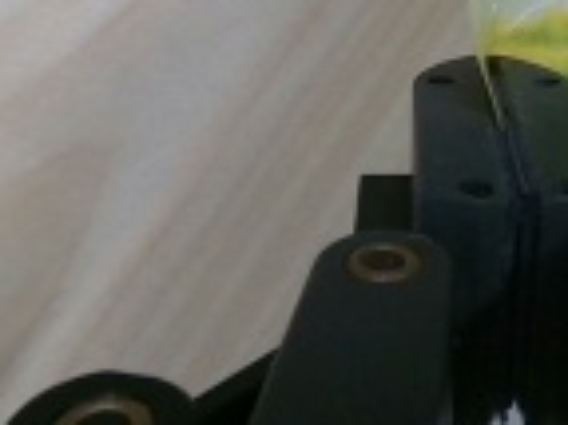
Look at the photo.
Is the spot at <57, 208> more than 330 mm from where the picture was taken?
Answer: nope
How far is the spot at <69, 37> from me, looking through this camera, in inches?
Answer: 5.8 in
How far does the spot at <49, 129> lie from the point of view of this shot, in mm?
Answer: 145 mm
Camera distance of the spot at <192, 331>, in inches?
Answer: 5.5 in
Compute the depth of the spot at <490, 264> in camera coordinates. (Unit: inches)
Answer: 3.3 in
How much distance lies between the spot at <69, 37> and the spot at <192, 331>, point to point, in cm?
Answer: 5.3 cm
